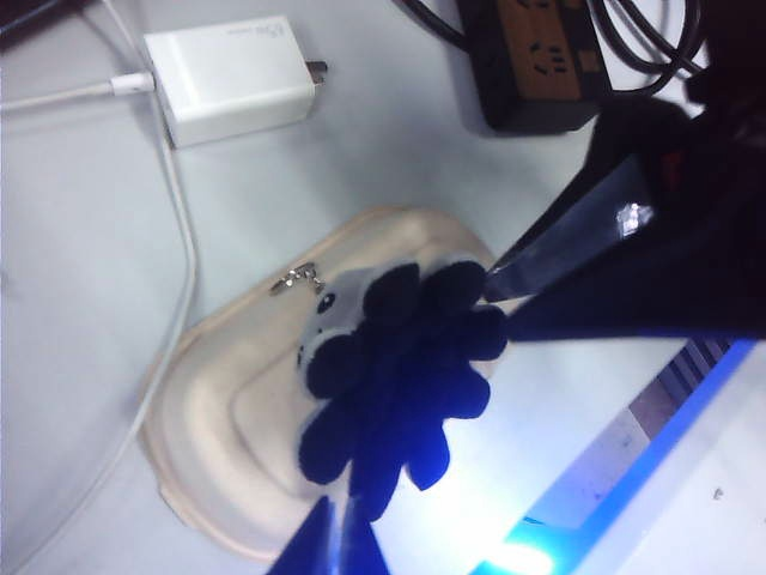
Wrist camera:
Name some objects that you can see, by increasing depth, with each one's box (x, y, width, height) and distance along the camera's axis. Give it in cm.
beige zippered case: [142, 207, 351, 355]; 19.8 cm
white power adapter: [145, 17, 176, 130]; 24.5 cm
white charging cable: [0, 72, 154, 41]; 24.6 cm
black power strip: [457, 0, 155, 134]; 30.5 cm
black power cord: [399, 0, 68, 52]; 32.9 cm
black power cord: [615, 0, 85, 96]; 39.3 cm

